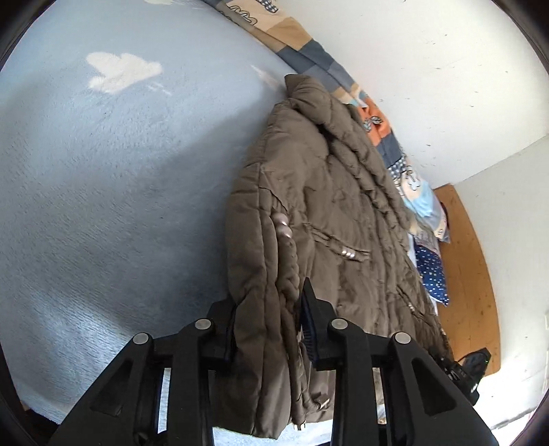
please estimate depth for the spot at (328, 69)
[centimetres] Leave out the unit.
52.5

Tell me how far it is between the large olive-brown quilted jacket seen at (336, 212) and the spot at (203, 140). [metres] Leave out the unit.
0.155

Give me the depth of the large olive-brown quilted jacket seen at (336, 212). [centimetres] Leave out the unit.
22.5

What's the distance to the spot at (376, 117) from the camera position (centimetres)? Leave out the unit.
64.1

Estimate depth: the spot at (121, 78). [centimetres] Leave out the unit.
12.2

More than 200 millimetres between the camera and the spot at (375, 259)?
Yes

